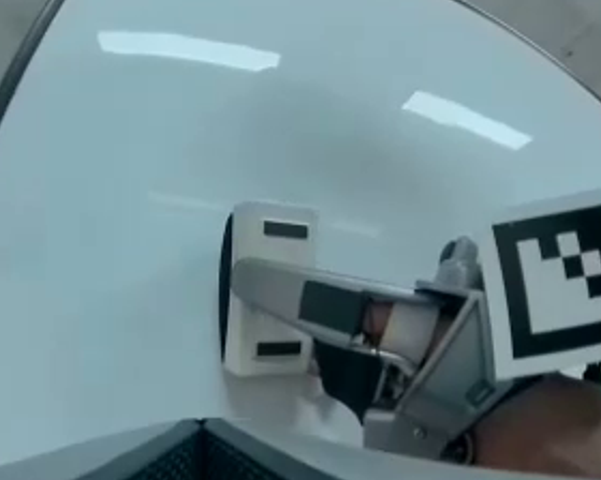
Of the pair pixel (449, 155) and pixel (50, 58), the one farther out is pixel (449, 155).
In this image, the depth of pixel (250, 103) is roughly 0.311 m.
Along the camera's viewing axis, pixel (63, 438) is 0.177 m out.
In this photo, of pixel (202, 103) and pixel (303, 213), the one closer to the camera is pixel (303, 213).
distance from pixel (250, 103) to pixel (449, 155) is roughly 0.241 m
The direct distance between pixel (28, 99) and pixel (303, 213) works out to 0.275 m.
